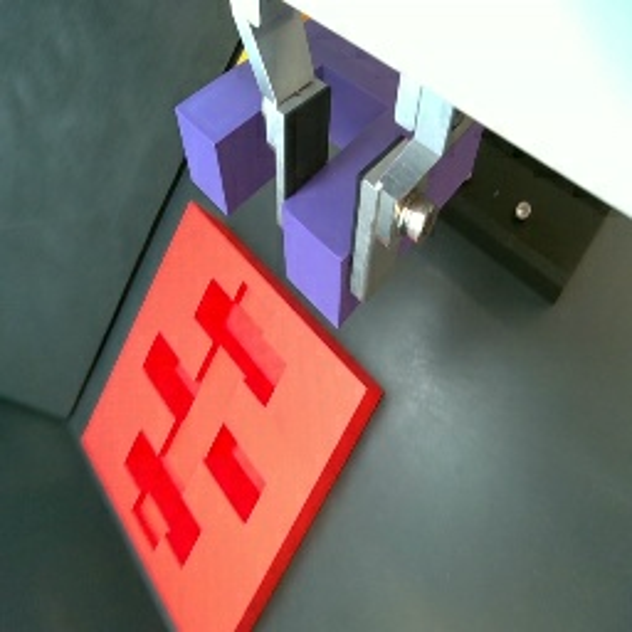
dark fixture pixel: (522, 211)
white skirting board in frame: no
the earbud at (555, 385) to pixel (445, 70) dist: can't see any earbud
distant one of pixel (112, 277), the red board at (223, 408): pixel (112, 277)
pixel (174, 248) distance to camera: 39 cm
